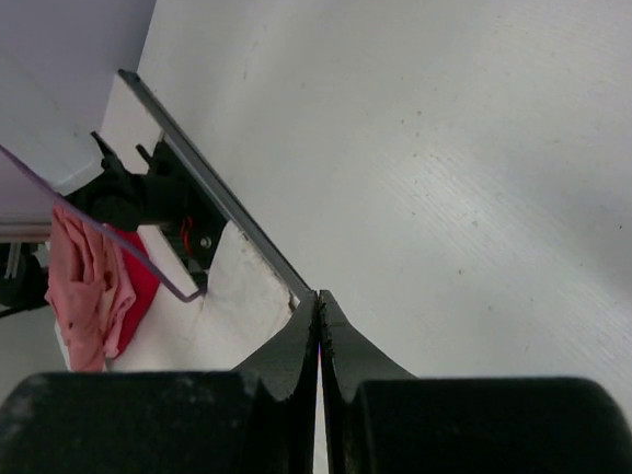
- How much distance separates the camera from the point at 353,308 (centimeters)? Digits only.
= 37.1
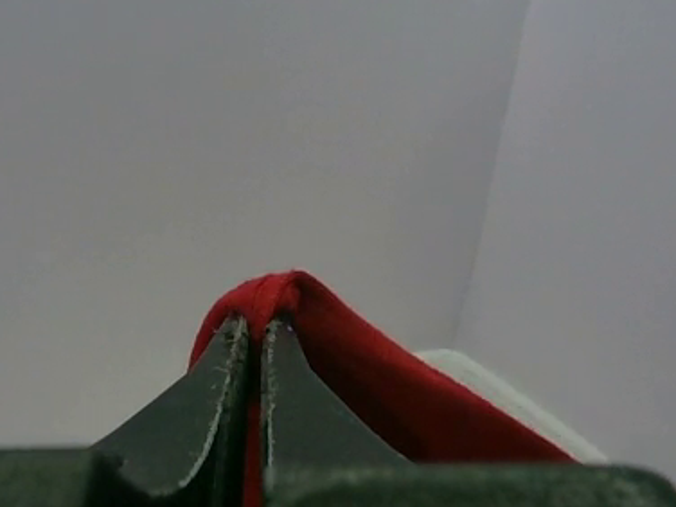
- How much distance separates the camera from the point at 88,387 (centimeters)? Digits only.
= 87.5
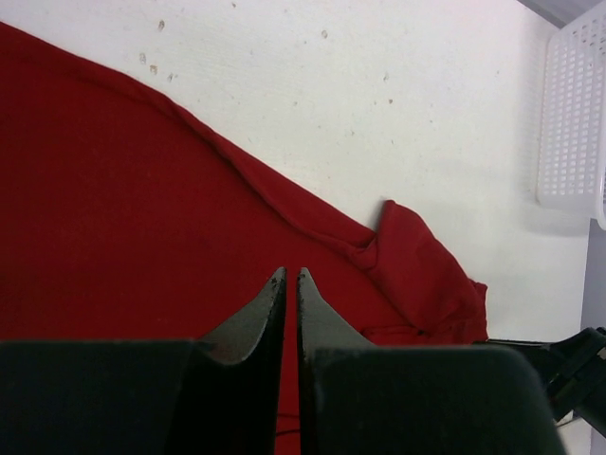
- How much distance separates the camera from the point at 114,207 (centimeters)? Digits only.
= 29.1
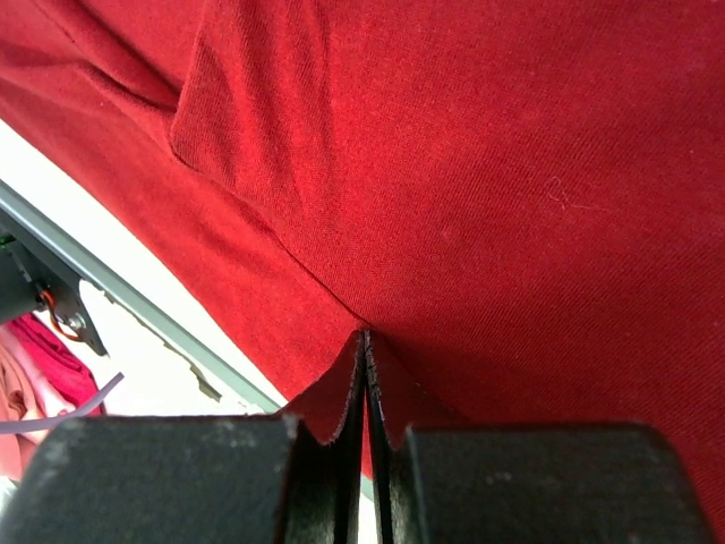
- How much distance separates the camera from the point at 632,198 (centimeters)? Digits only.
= 9.1
